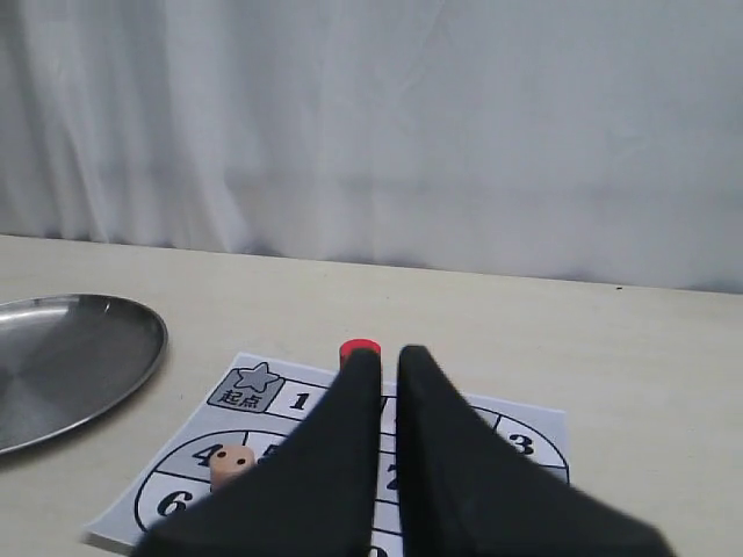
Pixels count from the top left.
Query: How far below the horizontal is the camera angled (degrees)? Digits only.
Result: 25
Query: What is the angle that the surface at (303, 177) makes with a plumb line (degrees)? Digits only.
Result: 0
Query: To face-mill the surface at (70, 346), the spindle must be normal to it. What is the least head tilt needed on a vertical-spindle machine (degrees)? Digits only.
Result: 2
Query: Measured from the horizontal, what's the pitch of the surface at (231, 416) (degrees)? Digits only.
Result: 0
